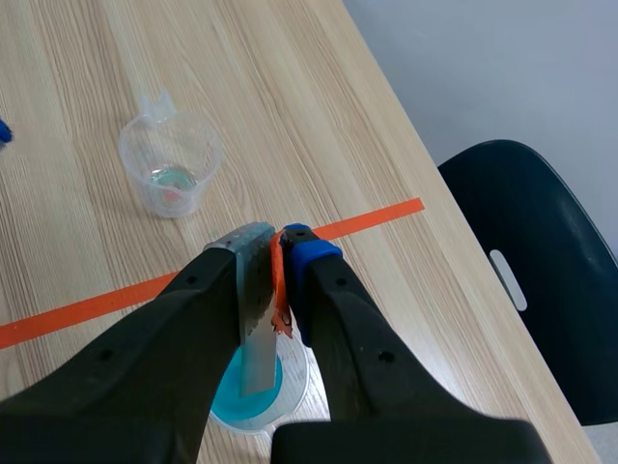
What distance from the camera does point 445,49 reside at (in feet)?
3.00

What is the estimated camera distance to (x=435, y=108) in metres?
1.06

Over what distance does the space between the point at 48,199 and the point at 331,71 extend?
435 millimetres

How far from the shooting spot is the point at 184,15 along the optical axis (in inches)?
21.75

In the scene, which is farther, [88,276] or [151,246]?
[151,246]

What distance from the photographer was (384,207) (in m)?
0.53

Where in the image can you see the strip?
[256, 330]

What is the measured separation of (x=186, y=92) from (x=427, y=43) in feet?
2.19

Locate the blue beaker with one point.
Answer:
[253, 396]

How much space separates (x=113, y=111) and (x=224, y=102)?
0.14 metres

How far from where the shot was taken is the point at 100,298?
0.37m

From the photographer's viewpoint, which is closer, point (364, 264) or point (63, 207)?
point (63, 207)

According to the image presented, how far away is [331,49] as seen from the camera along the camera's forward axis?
24.63 inches

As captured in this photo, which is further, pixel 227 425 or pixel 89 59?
pixel 89 59

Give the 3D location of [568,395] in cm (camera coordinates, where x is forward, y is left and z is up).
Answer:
(54.4, -37.0, -24.2)

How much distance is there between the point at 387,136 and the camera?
58.5 centimetres

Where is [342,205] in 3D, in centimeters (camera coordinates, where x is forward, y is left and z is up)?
(50.9, -3.7, 3.3)

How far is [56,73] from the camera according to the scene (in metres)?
0.45

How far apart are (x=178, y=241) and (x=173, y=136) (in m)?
0.14
